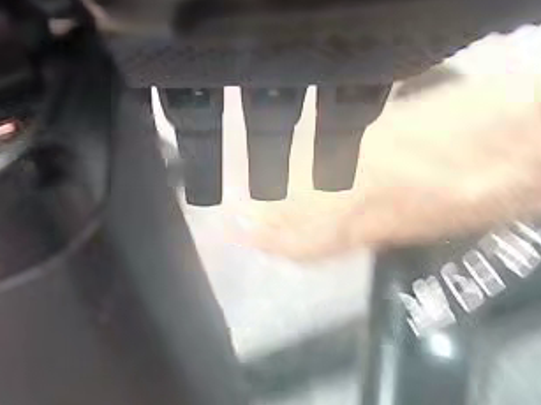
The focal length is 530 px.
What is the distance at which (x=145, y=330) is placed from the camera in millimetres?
70

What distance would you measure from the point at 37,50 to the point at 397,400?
1.073 ft

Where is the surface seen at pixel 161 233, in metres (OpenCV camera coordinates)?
(-0.015, 0.004, 0.073)

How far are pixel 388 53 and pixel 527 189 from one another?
0.286 m

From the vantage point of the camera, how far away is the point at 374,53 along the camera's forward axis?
0.231 ft

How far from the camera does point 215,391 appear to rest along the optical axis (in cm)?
8.4

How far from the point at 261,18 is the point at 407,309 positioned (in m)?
0.316

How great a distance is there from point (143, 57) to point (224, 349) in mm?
48

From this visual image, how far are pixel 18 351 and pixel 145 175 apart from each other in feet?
0.090

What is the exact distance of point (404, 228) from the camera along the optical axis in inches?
14.43

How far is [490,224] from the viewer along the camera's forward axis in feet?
1.104

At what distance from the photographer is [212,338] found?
0.275 feet

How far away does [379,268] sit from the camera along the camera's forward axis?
0.370m

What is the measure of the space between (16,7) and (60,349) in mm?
41

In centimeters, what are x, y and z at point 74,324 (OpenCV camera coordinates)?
(-2.5, 1.5, 6.4)

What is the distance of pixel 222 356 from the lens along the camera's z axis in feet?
0.284

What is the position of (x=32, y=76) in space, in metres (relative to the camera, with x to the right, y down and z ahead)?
(-0.027, -0.014, 0.060)

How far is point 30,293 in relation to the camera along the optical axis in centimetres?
6.0
